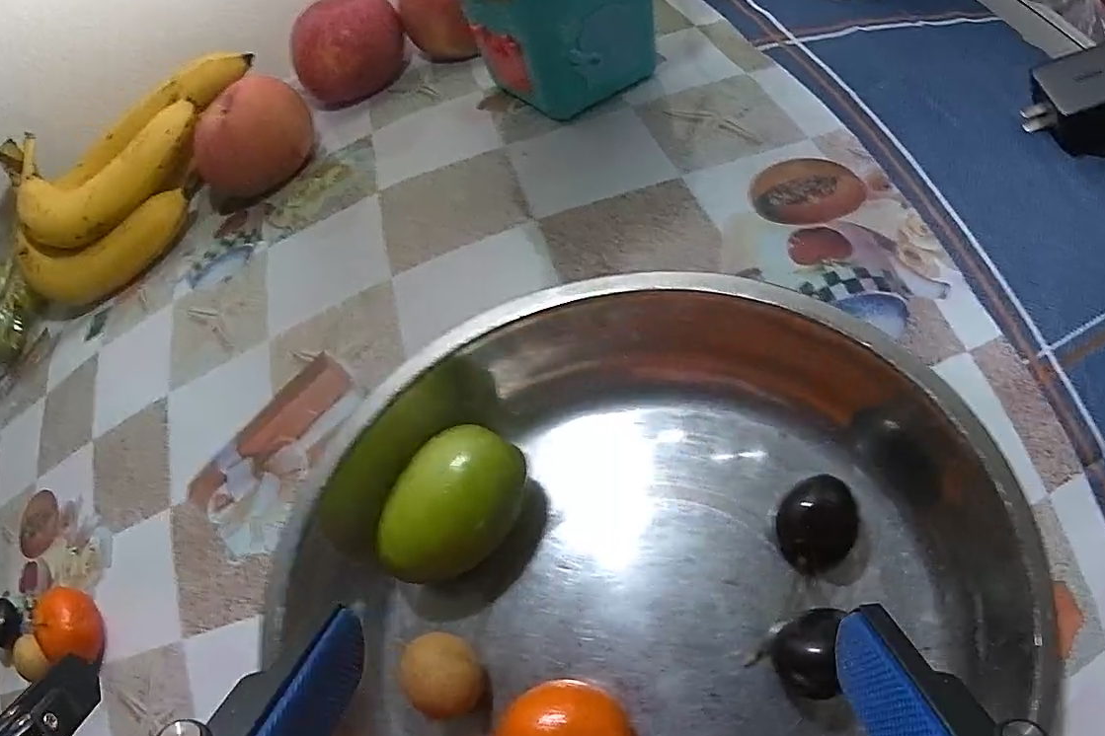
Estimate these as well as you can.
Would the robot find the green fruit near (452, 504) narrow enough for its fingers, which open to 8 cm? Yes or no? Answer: Yes
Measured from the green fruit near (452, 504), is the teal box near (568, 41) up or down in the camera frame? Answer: Up
